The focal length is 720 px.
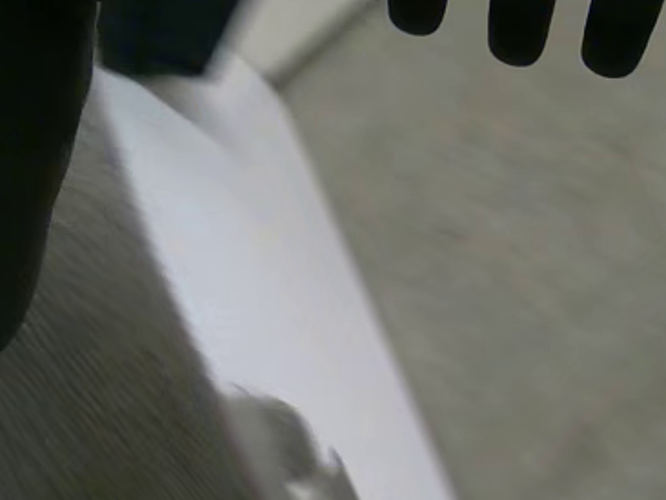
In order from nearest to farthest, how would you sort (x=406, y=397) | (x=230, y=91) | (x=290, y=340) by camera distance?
(x=290, y=340) → (x=406, y=397) → (x=230, y=91)

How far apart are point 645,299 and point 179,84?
1.359 ft

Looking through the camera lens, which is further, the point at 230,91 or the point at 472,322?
the point at 230,91

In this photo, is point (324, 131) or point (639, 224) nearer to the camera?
point (639, 224)

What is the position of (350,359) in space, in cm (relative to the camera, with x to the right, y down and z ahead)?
(1.4, 8.5, 55.1)

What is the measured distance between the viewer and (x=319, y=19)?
0.879 m

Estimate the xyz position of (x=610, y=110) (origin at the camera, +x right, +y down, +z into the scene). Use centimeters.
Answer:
(24.1, -12.1, 61.7)

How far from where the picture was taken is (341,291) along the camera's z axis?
0.635 metres

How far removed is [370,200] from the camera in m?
0.745

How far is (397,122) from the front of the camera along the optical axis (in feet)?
2.529

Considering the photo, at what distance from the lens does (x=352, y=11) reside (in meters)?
0.885

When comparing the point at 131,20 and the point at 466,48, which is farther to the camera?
the point at 466,48

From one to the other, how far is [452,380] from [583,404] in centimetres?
11.6

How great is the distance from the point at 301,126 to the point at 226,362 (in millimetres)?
516

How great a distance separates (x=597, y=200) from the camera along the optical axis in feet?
1.921

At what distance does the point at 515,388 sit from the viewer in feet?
1.824

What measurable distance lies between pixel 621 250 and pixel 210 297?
326 mm

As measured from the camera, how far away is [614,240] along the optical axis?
56.0 centimetres

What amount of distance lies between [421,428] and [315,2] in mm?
524

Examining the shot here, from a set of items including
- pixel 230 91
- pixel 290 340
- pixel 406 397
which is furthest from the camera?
pixel 230 91

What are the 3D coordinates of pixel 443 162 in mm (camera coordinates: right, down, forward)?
(109, -85, 708)

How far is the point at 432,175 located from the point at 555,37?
0.175m

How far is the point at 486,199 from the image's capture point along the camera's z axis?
2.150 ft
